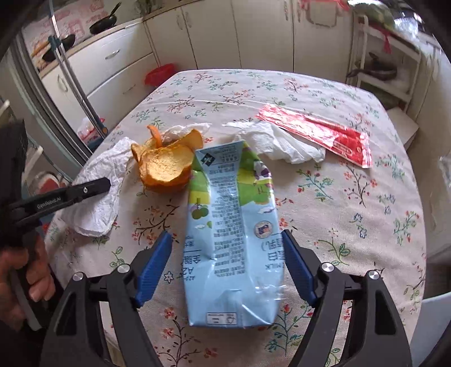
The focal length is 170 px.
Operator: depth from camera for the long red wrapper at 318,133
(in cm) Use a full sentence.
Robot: The long red wrapper at 318,133 lies at roughly 17.9 cm from the camera.
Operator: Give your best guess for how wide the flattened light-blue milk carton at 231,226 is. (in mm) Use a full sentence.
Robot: The estimated width of the flattened light-blue milk carton at 231,226 is 60 mm.
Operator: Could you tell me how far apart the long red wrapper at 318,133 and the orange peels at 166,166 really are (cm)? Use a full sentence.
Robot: A string stretched from the long red wrapper at 318,133 to the orange peels at 166,166 would measure 17.5 cm.
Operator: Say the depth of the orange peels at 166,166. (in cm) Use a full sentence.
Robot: The range from the camera to the orange peels at 166,166 is 15.6 cm.
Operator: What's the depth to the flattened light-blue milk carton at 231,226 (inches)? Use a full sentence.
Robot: Along the camera's viewing axis, the flattened light-blue milk carton at 231,226 is 4.2 in out.
